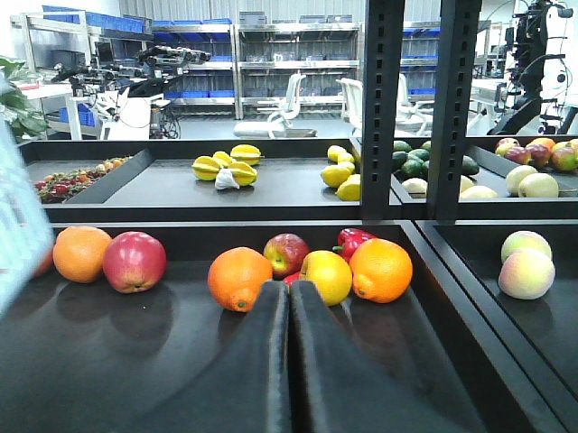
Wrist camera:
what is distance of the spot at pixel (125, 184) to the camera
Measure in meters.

1.336 meters from the camera.

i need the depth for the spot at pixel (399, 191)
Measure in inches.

The spot at pixel (399, 191) sits about 39.2 inches away.

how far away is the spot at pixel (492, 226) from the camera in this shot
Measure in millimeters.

Around 817 millimeters.

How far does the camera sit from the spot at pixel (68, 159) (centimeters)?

It's 162.8 centimeters away.

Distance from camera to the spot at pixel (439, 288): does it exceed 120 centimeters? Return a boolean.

false

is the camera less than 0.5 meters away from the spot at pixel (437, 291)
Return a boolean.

false

